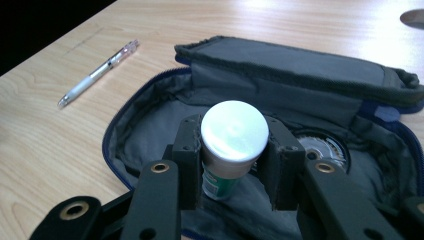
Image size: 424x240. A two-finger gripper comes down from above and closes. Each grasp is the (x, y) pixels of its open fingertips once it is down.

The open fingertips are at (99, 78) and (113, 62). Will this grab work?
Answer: No

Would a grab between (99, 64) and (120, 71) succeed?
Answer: Yes

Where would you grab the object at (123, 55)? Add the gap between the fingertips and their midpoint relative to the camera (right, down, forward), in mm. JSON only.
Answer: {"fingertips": [[96, 66], [118, 72]], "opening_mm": 49, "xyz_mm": [-149, -72, 309]}

